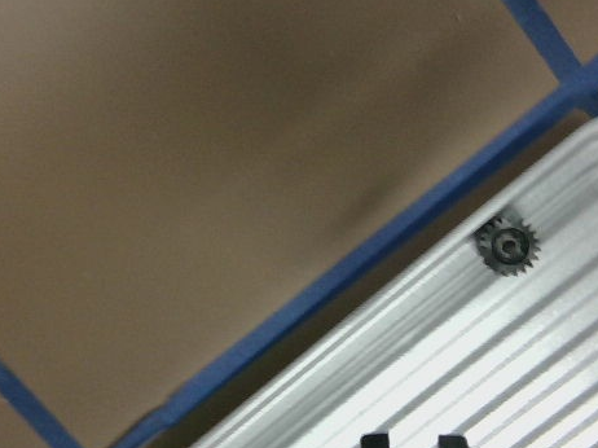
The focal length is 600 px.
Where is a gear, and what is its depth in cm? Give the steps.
Location: (505, 238)
Opposite edges: (489, 220), (525, 269)
Size in pixels = √((525 − 489)² + (269 − 220)²) = 61 px
Real size ≈ 2.1 cm
Depth = focal length × real size / size in pixels = 600 × 2.1 / 61 = 20.7 cm
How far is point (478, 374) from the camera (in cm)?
23.0
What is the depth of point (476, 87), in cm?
21.8
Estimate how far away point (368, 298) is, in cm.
22.9
